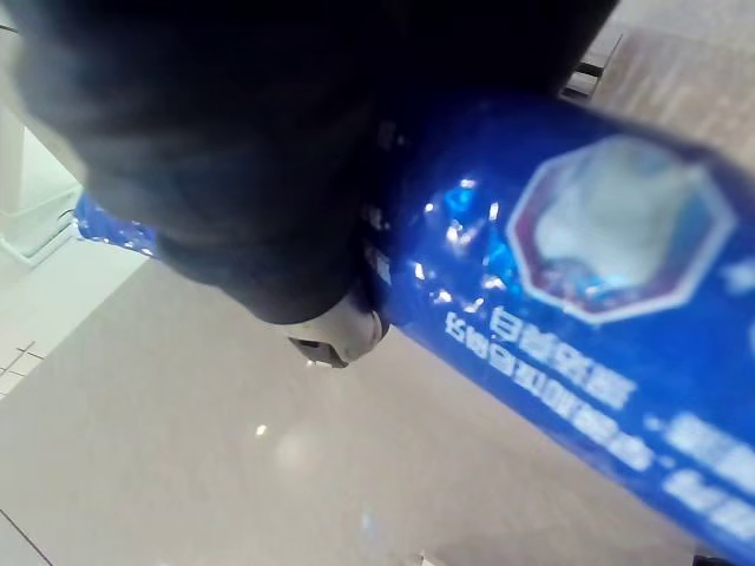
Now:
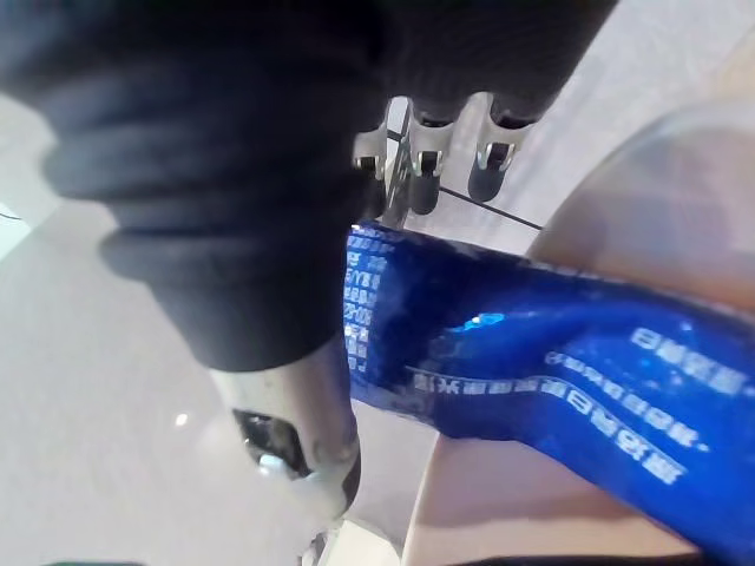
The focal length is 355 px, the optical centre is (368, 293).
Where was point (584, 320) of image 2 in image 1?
moved
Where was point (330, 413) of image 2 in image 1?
on the gripper
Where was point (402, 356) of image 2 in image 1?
moved
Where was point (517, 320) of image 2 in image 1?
moved
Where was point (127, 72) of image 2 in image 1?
on the gripper
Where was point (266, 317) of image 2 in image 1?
on the gripper
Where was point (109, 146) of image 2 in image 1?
moved
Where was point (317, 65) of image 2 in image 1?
on the gripper
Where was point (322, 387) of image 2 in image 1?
on the gripper
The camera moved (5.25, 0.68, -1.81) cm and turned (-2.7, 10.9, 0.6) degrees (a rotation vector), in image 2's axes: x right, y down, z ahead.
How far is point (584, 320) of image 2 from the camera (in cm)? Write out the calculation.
Same point in image 1: it moved, so can't triangulate
Depth by eye ≈ 6.9 cm
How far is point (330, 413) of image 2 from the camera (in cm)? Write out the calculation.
Same point in image 1: it moves with the camera, so can't triangulate
Depth by eye ≈ 7.1 cm
